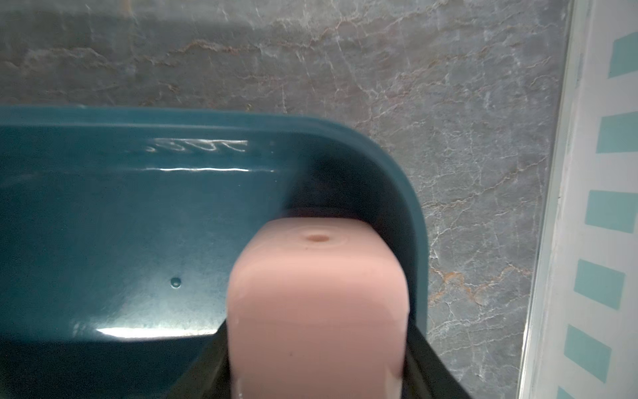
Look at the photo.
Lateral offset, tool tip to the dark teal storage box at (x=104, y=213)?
Left by 12.3cm
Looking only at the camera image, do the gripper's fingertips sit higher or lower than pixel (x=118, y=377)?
Higher
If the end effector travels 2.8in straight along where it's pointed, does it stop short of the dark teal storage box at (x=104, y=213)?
No
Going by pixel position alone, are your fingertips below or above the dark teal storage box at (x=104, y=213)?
Below
